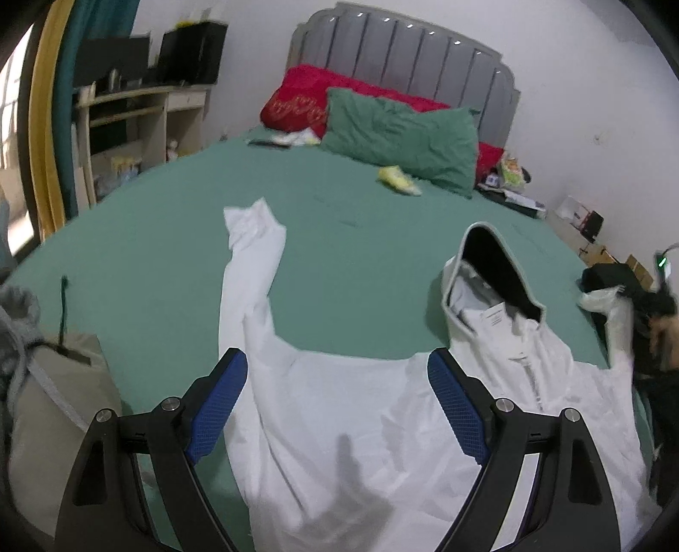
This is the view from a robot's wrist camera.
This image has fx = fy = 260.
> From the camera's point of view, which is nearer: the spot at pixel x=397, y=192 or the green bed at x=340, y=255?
green bed at x=340, y=255
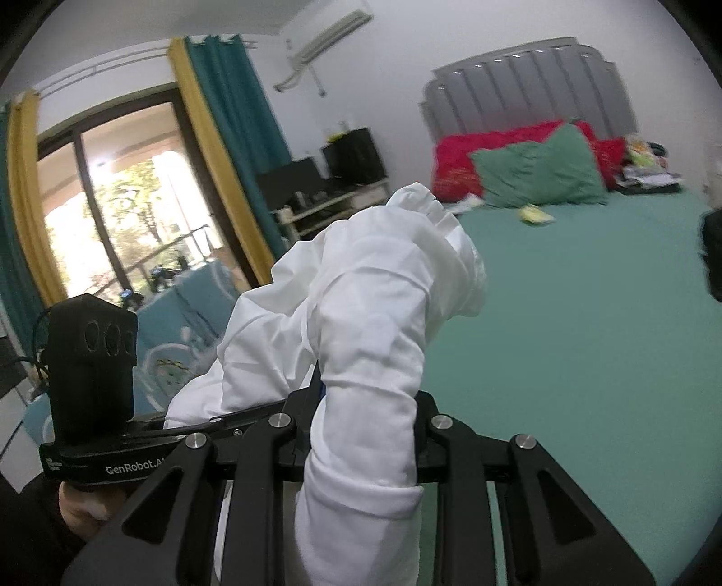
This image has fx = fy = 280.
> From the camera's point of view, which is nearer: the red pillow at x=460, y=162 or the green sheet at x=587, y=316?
green sheet
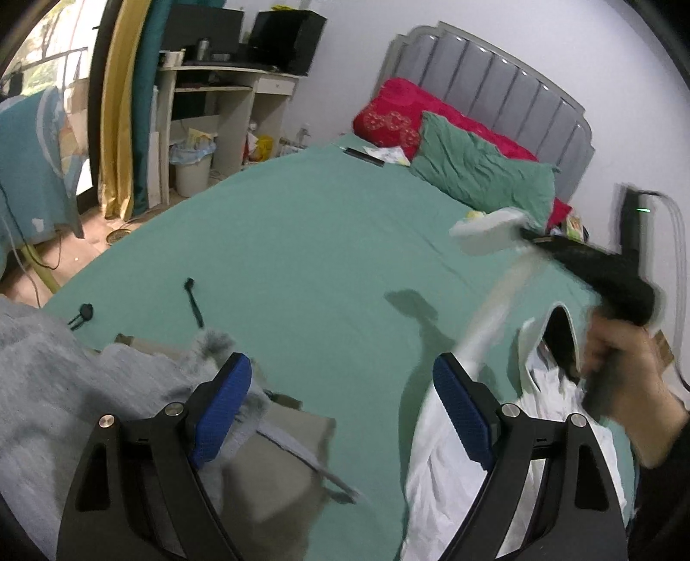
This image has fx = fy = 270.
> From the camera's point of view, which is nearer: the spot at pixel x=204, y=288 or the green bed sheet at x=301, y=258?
spot at pixel x=204, y=288
